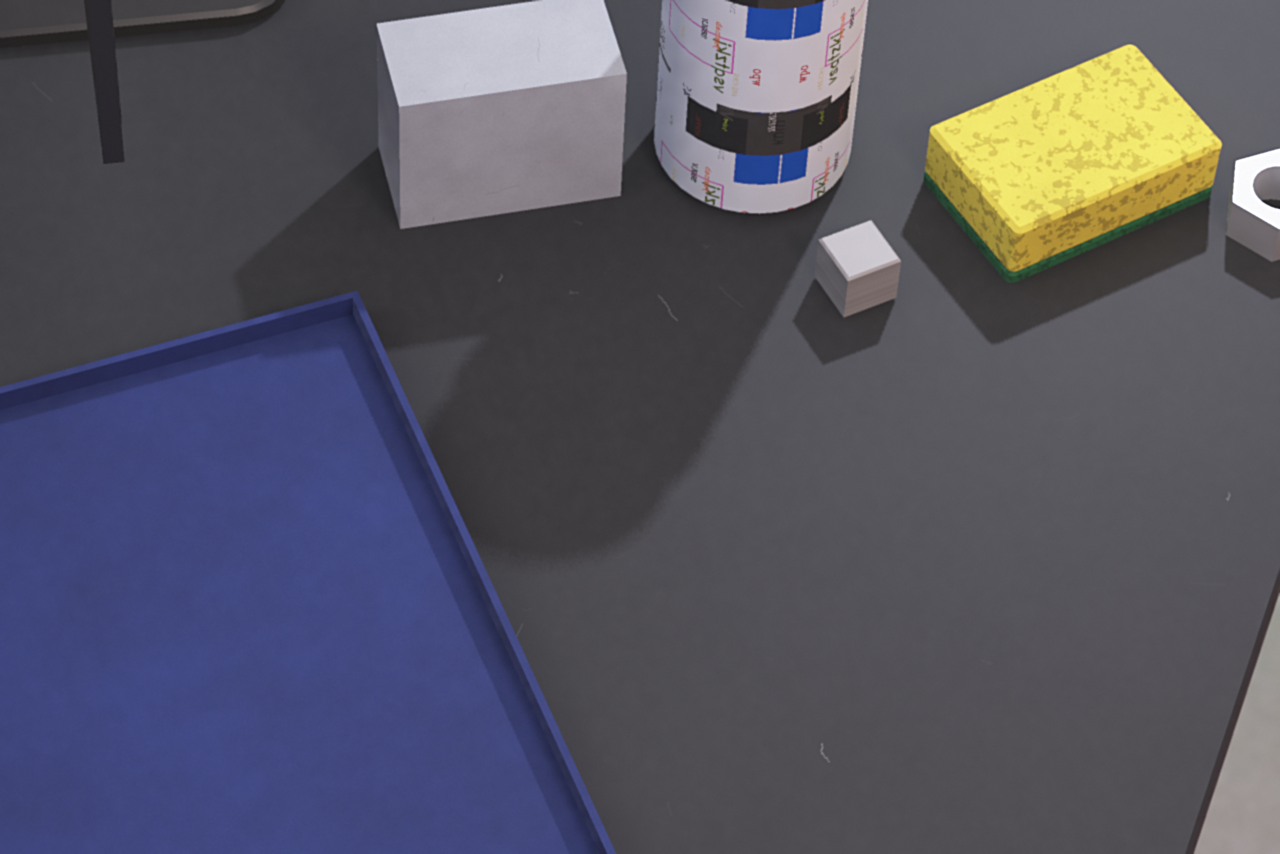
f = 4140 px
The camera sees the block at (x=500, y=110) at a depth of 1.62m.
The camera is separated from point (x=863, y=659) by 1.54m.
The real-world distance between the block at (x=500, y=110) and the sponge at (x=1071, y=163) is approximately 0.23m.
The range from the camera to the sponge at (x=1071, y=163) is 1.65m.
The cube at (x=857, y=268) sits 1.63m from the camera.
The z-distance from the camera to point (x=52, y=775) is 1.49m.
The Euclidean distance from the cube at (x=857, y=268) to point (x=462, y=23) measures 0.18m.
